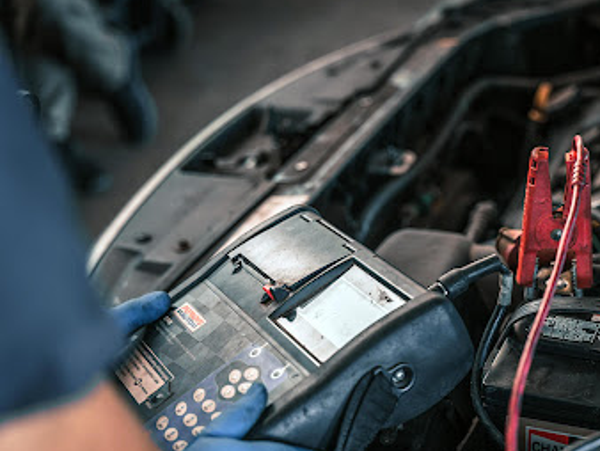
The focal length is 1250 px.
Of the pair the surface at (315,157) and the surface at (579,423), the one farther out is the surface at (315,157).
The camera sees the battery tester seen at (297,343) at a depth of 906 mm.
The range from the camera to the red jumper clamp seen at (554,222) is 970 mm.
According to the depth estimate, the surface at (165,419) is 903 mm from the camera.
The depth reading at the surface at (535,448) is 945 mm.
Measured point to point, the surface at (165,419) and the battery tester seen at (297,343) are 109 mm apart.
